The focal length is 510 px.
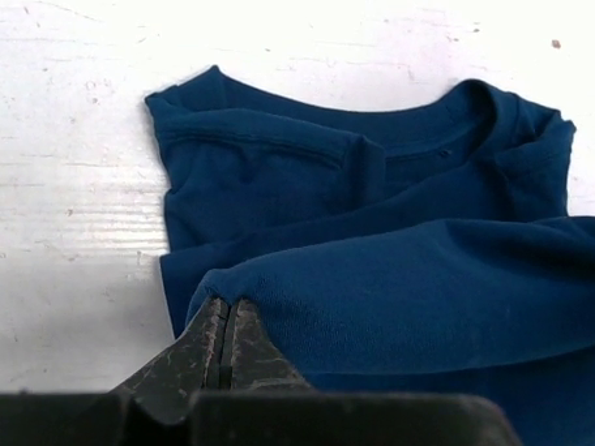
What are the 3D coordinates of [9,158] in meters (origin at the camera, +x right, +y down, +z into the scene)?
(-0.129, -0.029, 0.221)

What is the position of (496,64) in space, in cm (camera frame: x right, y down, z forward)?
(11.5, -9.1, 31.3)

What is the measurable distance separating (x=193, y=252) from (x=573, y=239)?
0.509 ft

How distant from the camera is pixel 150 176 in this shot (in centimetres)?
24.1

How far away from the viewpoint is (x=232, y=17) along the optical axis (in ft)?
0.86

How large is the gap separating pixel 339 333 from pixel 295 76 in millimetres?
157

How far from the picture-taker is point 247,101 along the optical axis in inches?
10.15

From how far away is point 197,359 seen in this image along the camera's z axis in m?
0.09

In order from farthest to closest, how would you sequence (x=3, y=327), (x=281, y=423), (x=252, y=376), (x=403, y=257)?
(x=3, y=327), (x=403, y=257), (x=252, y=376), (x=281, y=423)

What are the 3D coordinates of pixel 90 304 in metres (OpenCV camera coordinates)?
(-0.095, 0.037, 0.226)

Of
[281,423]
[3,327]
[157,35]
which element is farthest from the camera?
[157,35]

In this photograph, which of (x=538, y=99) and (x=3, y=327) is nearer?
(x=3, y=327)

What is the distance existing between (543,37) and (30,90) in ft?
0.95

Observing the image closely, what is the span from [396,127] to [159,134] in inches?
4.99

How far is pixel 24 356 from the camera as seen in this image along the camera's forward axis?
21.5 centimetres

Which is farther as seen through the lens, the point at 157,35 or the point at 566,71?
the point at 566,71

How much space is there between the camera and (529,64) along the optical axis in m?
0.32

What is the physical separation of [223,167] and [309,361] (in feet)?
0.39

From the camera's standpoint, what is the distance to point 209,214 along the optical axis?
0.24m

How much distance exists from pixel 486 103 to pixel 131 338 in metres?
0.23

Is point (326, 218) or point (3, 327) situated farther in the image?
point (326, 218)

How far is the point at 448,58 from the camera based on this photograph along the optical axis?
0.991 ft

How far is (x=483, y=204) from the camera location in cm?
29.0
